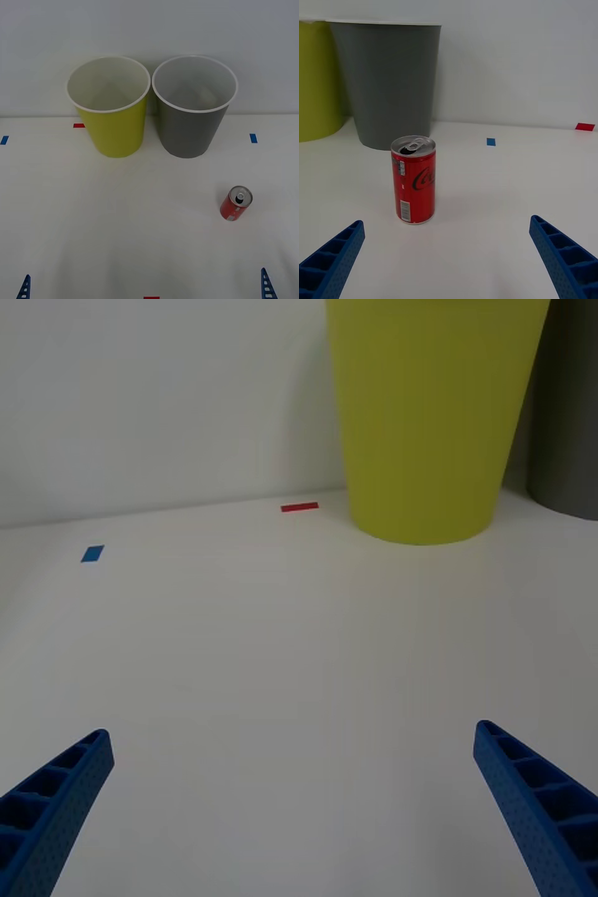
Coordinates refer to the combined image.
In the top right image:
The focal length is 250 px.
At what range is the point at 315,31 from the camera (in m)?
0.441

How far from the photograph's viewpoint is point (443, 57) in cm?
57.5

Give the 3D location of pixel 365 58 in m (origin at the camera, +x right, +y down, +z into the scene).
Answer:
(-0.135, -0.148, 0.399)

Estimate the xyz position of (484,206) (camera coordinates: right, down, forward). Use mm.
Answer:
(52, 82, 356)

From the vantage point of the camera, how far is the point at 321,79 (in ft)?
1.608

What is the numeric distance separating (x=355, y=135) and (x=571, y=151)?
475 millimetres

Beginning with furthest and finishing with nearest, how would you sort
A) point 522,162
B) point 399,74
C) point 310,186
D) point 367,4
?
point 367,4 > point 522,162 > point 399,74 > point 310,186

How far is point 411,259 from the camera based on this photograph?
26.7cm

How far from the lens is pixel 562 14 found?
0.519m

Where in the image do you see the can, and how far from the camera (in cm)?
(414, 179), 27.7 cm

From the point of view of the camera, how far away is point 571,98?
23.79 inches

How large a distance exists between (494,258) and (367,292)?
0.138 metres

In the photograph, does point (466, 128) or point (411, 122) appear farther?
point (466, 128)

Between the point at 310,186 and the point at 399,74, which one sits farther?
the point at 399,74

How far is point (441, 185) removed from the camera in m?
0.395

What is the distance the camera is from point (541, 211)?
34.9cm

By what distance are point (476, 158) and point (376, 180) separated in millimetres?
193

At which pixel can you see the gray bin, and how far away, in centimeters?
(386, 81), 42.0 centimeters

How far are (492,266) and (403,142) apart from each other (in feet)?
0.570
